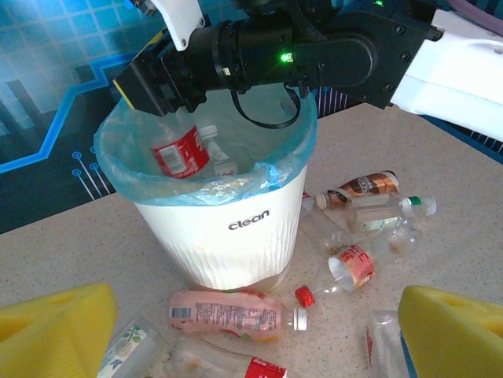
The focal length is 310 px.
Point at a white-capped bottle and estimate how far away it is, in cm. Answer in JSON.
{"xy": [378, 212], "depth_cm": 57.6}
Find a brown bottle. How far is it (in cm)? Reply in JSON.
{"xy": [383, 181], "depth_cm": 59.8}
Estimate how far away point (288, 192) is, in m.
0.350
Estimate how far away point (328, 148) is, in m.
0.779
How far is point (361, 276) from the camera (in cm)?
47.6
